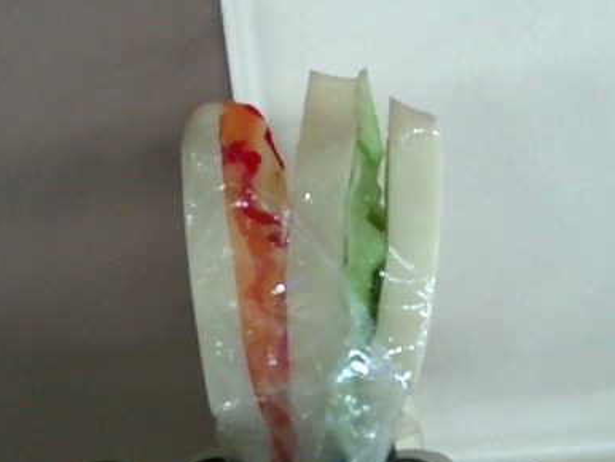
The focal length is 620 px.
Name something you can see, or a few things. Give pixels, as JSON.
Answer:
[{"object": "clear-wrapped triangular white-bread sandwich", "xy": [313, 297]}]

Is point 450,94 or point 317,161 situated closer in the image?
point 317,161

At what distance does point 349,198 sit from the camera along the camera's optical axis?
12.8cm

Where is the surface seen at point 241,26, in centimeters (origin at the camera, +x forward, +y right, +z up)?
(22.5, -2.3, 7.4)

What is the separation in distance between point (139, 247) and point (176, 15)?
94mm

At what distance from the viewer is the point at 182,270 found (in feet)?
0.870

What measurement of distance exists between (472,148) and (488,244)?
0.133 ft

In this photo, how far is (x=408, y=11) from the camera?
8.73 inches

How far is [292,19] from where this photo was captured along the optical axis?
22.5 cm

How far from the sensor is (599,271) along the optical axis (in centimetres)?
24.8

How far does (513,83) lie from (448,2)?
3.9 cm

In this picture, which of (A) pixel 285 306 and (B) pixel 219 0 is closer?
(A) pixel 285 306

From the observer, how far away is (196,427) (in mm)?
290

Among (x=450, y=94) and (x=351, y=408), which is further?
(x=450, y=94)

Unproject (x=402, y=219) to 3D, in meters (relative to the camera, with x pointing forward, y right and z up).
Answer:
(0.125, 0.019, 0.002)

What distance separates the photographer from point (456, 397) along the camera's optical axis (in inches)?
10.59

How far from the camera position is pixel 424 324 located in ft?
0.398
